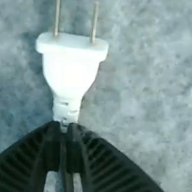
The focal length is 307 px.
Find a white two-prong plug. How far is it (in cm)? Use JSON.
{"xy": [70, 65], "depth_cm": 10.3}
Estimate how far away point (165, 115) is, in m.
0.120
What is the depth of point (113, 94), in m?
0.119
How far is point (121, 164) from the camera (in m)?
0.101
